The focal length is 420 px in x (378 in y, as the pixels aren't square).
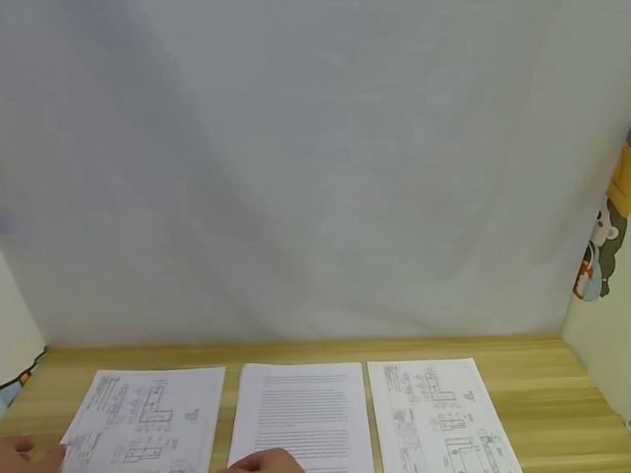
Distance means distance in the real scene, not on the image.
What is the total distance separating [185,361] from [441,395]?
0.46m

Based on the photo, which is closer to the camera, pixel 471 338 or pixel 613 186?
pixel 613 186

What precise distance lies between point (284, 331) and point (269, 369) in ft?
0.29

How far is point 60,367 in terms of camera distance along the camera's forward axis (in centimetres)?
78.0

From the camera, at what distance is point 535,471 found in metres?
0.58

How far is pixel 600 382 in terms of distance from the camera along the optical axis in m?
0.71

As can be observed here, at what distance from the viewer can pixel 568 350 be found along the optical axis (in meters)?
0.80

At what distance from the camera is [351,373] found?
2.476 ft

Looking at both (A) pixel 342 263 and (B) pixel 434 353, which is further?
(B) pixel 434 353

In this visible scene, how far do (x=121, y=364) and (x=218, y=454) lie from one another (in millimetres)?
277

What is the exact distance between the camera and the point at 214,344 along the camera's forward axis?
2.528 feet

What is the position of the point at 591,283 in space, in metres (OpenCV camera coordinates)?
(0.534, 0.101, 0.755)

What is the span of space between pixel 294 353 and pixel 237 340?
0.10 metres

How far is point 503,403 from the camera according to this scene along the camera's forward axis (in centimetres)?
69.6

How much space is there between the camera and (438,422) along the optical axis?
2.166 ft

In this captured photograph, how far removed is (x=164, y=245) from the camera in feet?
2.30

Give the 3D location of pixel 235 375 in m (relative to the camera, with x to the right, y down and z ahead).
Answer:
(-0.139, 0.273, 0.751)

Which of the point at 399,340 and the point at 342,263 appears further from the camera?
the point at 399,340

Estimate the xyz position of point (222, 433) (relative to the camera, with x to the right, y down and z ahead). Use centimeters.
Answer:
(-14.2, 33.9, 65.5)

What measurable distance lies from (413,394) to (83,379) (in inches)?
22.42

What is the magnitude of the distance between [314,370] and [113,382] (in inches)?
13.32
